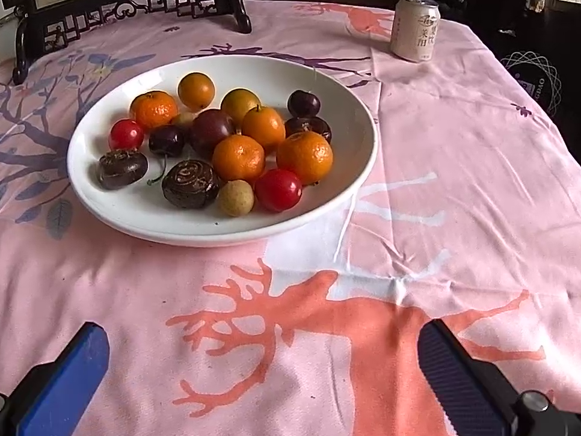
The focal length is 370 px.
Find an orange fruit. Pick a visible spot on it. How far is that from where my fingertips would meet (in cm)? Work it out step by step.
Where the fingertips would meet: at (269, 320), depth ≈ 12.9 cm
Orange fruit: at (305, 153), depth ≈ 25.6 cm
Ahead = object depth - fingertip depth = 25.6 - 12.9 = 12.7 cm
Right of the fingertips ≈ 2.7 cm
Down from the fingertips ≈ -8.3 cm
Total distance = √(ahead² + right² + down²) = √(12.7² + 2.7² + (-8.3)²) = 15.4 cm
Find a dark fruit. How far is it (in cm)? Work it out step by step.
Position in the image: (192, 186)
Opposite edges: (162, 184), (219, 184)
Apparent size = 219 - 162 = 57 px
True size ≈ 4.2 cm
Distance = focal length · true size / apparent size = 370 · 4.2 / 57 = 27.3 cm
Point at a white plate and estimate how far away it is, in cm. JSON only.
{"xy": [138, 210], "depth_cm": 26.0}
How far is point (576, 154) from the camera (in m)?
1.045
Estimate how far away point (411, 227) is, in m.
0.257
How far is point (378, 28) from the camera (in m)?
0.546
